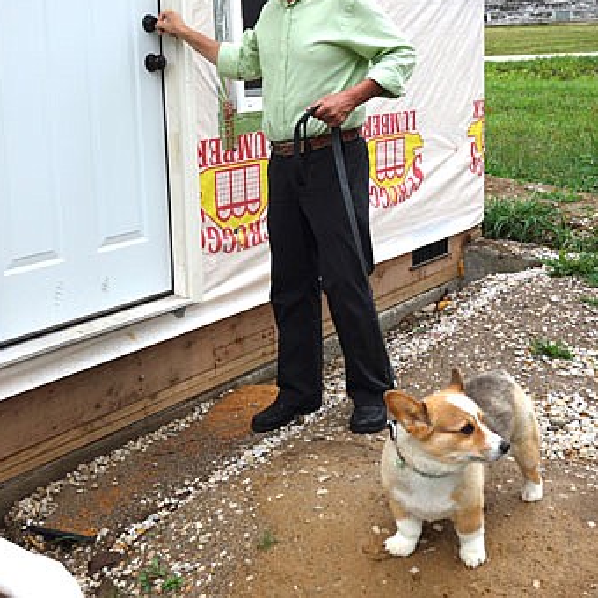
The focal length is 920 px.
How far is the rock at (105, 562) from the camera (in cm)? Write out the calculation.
Opposite edges: (87, 567), (122, 554)
True size ≈ 12.6 cm
Apparent size = sqrt((122 - 87)^2 + (567 - 554)^2) = 37 px
Depth = focal length * true size / apparent size = 920 * 12.6 / 37 = 313.3 cm
